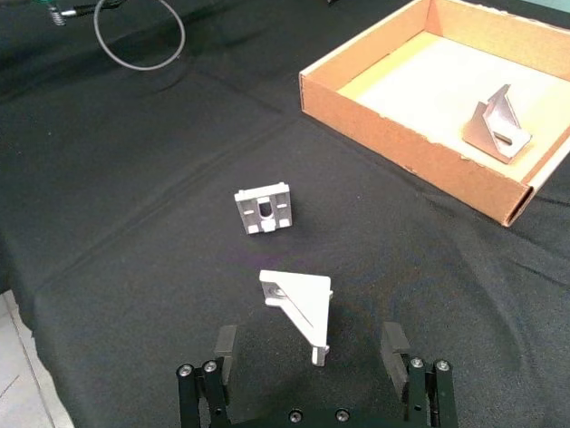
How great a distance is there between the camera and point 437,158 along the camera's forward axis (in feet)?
0.83

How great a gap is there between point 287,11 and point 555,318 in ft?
1.45

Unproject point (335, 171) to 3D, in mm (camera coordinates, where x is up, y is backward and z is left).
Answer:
(34, -289, -41)

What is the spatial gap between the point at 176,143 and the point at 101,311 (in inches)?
6.27

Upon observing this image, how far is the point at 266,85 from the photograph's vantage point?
1.209ft

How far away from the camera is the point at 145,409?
0.639ft

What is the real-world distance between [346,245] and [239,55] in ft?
0.90

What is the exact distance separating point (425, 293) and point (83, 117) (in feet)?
1.16

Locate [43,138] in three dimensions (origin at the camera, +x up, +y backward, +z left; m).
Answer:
(0.073, -0.342, 0.235)

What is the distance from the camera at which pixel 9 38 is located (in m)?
0.46

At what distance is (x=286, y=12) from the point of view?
0.46 metres

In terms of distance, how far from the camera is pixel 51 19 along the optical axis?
0.49 metres

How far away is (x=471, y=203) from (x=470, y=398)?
0.431 ft

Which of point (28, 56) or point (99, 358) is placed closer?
point (99, 358)

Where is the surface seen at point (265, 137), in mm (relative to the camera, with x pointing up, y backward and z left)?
(69, -321, 17)

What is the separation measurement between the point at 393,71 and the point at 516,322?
0.26 metres

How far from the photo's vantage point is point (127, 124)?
346mm

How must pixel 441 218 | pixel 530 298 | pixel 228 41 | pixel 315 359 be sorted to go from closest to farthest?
pixel 315 359 < pixel 530 298 < pixel 441 218 < pixel 228 41

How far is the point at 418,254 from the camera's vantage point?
0.24 metres

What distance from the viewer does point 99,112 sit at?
14.17 inches

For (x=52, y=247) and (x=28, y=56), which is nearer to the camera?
(x=52, y=247)

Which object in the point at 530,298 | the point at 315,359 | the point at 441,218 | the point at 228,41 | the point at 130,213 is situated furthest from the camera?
the point at 228,41

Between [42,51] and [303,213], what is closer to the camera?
[303,213]
